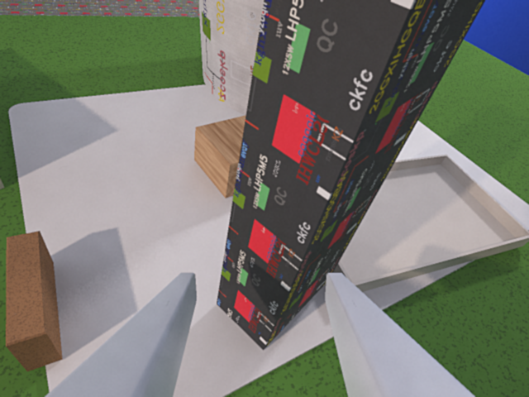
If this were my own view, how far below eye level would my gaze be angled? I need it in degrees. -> Roughly 44 degrees
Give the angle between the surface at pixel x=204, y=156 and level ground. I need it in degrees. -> Roughly 90 degrees
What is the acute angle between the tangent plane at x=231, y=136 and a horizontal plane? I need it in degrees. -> Roughly 0 degrees
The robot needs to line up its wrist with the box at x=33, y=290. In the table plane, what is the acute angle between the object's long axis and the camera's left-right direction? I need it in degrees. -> Roughly 64 degrees
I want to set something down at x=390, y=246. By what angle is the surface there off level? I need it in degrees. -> Roughly 0 degrees
